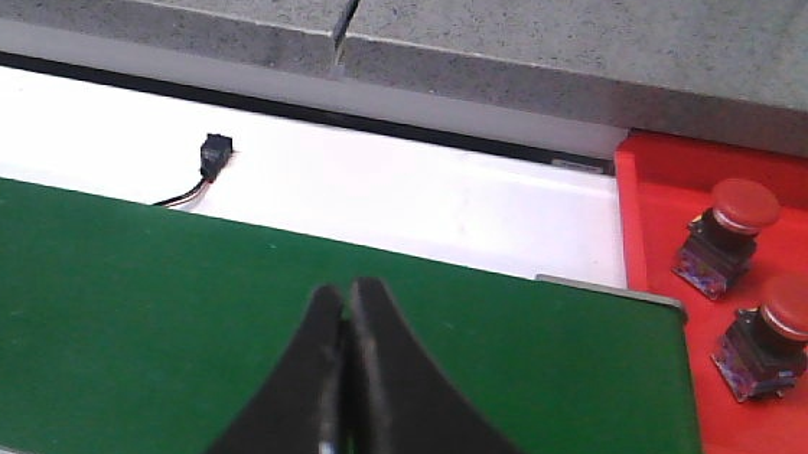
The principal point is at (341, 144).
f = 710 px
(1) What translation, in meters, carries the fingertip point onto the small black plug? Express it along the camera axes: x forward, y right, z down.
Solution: 0.417, -0.096, -0.028
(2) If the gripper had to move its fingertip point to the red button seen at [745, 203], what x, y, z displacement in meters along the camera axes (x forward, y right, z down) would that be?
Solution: 0.305, 0.234, 0.003
